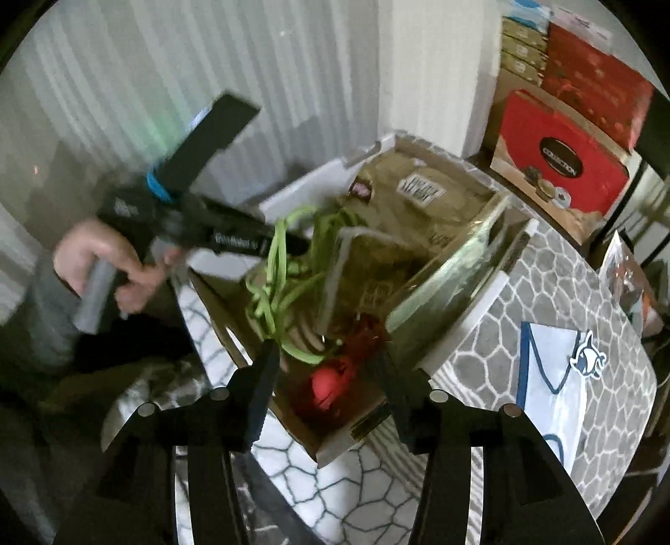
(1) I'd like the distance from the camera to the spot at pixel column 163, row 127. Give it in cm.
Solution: 30.9 cm.
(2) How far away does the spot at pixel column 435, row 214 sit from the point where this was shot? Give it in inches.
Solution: 7.1 in.
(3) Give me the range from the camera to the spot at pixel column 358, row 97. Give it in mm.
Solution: 362 mm.
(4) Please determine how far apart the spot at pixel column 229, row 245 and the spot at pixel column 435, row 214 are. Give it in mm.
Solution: 148 mm.
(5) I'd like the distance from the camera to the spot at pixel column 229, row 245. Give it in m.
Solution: 0.149 m.
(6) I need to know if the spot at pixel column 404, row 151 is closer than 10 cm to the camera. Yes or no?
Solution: No.
